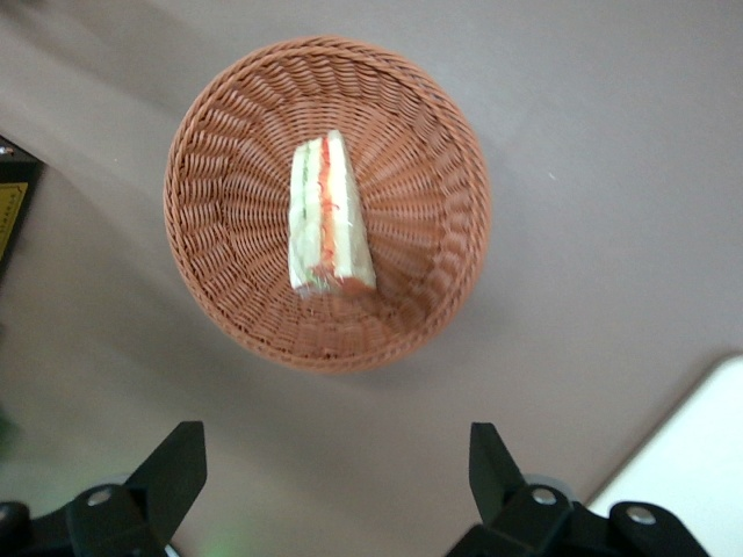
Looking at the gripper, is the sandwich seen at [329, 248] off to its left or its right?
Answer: Left.
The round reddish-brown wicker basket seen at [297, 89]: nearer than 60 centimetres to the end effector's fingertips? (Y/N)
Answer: Y.
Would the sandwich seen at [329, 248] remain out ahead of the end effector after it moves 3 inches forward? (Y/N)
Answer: Y.
